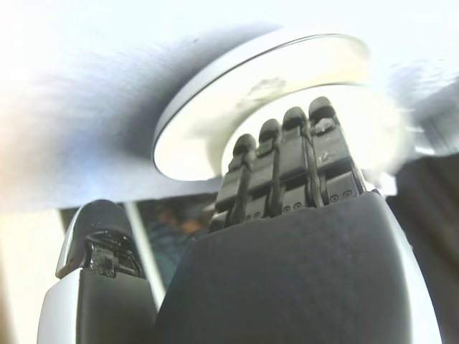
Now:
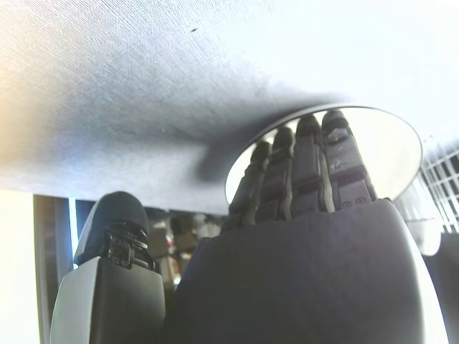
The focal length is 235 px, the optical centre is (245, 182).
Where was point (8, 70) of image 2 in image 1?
out of view
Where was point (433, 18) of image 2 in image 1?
out of view
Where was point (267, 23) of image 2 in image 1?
out of view
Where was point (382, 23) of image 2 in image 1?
out of view
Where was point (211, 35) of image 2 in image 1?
out of view
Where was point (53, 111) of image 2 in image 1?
out of view
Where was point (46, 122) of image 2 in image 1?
out of view
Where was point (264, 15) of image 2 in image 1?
out of view
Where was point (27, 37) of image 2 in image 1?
out of view
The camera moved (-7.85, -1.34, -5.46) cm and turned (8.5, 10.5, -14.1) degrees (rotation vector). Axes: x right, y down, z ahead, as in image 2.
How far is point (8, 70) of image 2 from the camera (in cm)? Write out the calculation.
Match in image 1: out of view, so can't triangulate
Depth ≈ 9.3 cm
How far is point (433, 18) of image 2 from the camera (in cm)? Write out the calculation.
Match in image 1: out of view, so can't triangulate
Depth ≈ 12.4 cm
